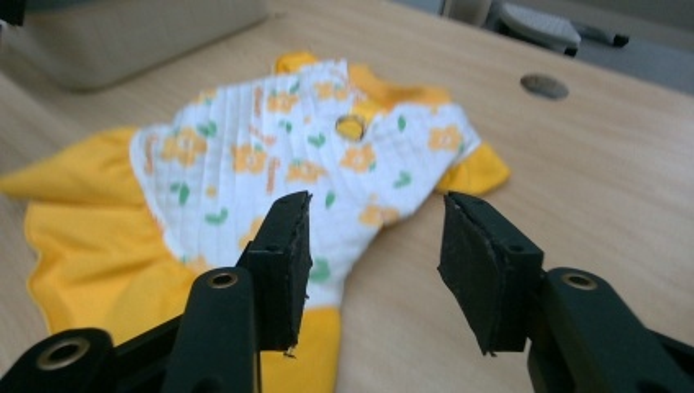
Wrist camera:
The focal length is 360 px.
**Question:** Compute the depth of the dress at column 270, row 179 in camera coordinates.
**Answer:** About 24.7 cm

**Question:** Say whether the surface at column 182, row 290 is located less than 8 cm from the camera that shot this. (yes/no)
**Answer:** No

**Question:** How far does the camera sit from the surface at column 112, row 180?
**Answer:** About 23.4 cm

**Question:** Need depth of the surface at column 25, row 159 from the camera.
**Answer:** About 27.3 cm

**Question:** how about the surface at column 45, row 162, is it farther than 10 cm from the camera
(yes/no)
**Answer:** Yes

